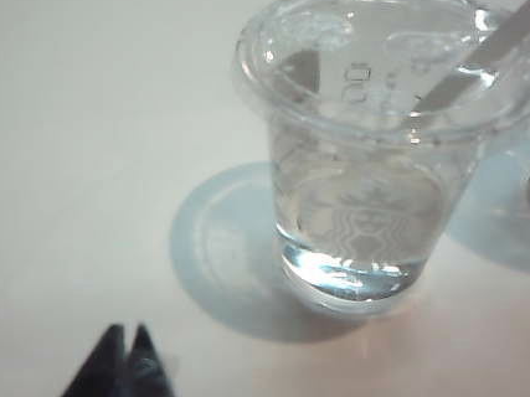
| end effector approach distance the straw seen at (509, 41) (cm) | 9 |
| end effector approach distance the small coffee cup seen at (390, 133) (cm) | 7 |
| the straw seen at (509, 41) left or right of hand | right |
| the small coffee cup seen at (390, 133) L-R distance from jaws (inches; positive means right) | 3 |
